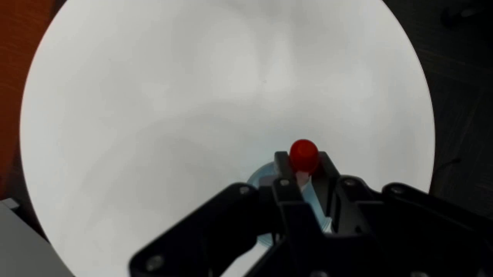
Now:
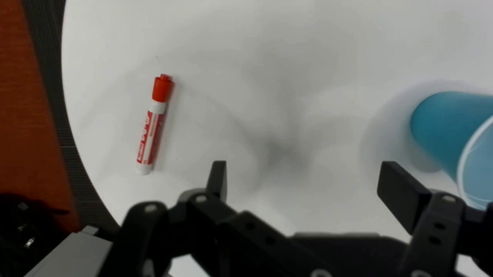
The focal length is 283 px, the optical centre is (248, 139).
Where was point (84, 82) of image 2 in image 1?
[47, 56]
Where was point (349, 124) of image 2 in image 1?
[221, 157]
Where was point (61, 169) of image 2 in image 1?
[12, 137]
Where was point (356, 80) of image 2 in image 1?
[234, 127]
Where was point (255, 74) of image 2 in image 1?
[167, 97]
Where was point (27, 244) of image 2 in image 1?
out of view
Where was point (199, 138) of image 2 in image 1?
[111, 127]
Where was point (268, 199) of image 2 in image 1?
[144, 194]
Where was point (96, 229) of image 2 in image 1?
[16, 205]
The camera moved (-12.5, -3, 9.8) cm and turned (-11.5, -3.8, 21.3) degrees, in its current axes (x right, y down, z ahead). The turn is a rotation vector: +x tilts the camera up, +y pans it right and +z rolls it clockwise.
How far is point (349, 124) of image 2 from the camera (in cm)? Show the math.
Same point in image 1: (221, 157)
Lens distortion: small
Corrected for the turn = (221, 157) rotated by (11.5, 3.8, -21.3) degrees = (237, 106)
Parallax in x = 237 - 349 = -112 px
Pixels from centre = 237 - 248 = -11 px
Depth = (focal length * move right - pixels from centre * move ahead) / parallax = (283 * (-12.5) - (-11) * 9.8) / (-112) = (-3537.5 - (-107.8)) / (-112) = -3429.7 / (-112) = 30.6 cm
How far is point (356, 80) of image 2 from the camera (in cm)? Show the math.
Same point in image 1: (234, 127)
Lens distortion: small
Corrected for the turn = (234, 127) rotated by (11.5, 3.8, -21.3) degrees = (238, 73)
Parallax in x = 238 - 356 = -118 px
Pixels from centre = 238 - 248 = -10 px
Depth = (focal length * move right - pixels from centre * move ahead) / parallax = (283 * (-12.5) - (-10) * 9.8) / (-118) = (-3537.5 - (-98)) / (-118) = -3439.5 / (-118) = 29.1 cm
